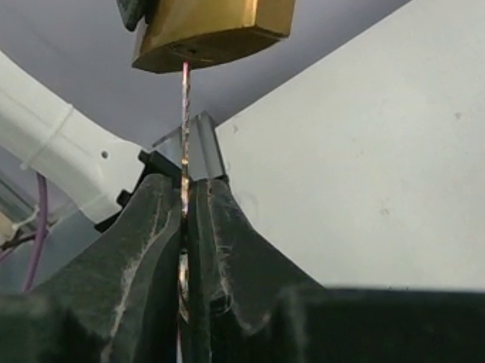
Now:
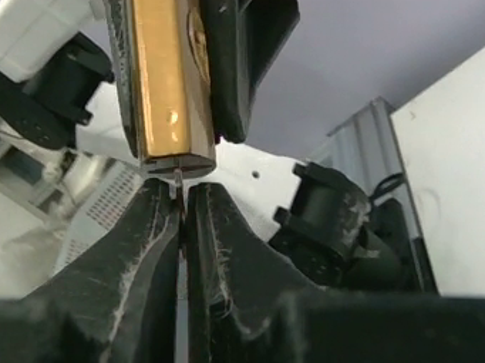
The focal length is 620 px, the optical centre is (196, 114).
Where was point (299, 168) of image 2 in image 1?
[144, 155]
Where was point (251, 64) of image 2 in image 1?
moved
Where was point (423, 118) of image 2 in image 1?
[245, 130]
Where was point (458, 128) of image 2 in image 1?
[276, 140]
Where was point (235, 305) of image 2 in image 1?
on the gripper
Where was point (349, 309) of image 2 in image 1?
on the gripper
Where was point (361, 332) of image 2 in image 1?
on the gripper
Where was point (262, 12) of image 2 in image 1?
moved
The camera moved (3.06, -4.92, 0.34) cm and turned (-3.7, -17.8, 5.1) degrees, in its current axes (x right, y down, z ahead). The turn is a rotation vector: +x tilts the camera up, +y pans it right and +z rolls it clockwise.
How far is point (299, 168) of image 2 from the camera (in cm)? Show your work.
In image 1: (144, 155)
Lens distortion: small
Without the rotation = (144, 155) rotated by (3.7, 17.8, -5.1) degrees = (341, 111)
Shift in y = 111 − 168 = -57 px
Pixels from centre = 111 − 114 = -3 px
Depth = (focal length × move down − pixels from centre × move ahead) / shift = (620 × (-4.92) − (-3) × 0.34) / (-57) = (-3050.4 − (-1.02)) / (-57) = -3049.38 / (-57) = 53.5 cm
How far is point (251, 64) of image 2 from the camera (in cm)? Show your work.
In image 1: it moved, so can't triangulate
Depth by eye ≈ 19.6 cm
